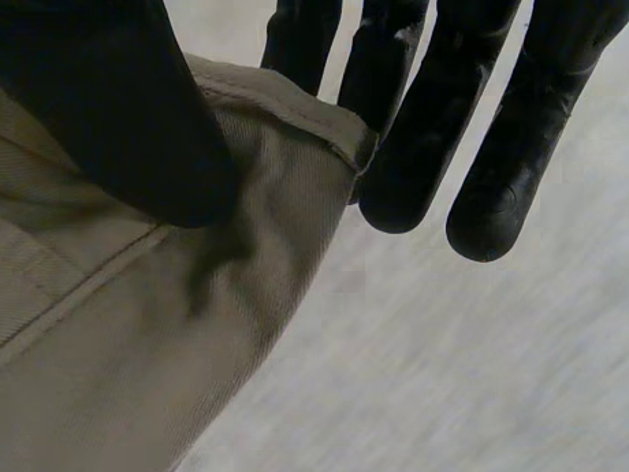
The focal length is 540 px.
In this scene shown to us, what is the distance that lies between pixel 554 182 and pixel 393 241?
0.22 metres

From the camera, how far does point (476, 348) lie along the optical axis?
67.0 centimetres

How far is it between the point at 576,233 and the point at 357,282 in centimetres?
28.0

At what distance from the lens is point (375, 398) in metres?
0.68

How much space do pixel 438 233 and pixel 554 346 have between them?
0.20 meters

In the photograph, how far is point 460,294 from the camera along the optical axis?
681 mm

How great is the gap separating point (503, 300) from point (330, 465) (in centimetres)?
30.4

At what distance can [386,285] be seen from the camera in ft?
2.29

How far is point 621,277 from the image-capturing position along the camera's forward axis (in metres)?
0.65

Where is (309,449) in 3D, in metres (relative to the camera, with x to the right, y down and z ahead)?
(-0.006, 0.274, 0.687)

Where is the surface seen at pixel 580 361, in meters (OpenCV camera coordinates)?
(0.324, 0.153, 0.650)

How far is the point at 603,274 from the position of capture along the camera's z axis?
2.155ft

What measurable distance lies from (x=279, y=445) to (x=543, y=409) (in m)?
0.33

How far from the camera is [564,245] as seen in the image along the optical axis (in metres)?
0.67

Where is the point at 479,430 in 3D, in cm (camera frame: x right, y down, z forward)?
(20.4, 24.0, 65.9)

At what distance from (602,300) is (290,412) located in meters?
0.41

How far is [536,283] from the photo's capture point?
2.192 feet

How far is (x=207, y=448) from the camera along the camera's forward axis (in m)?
0.71
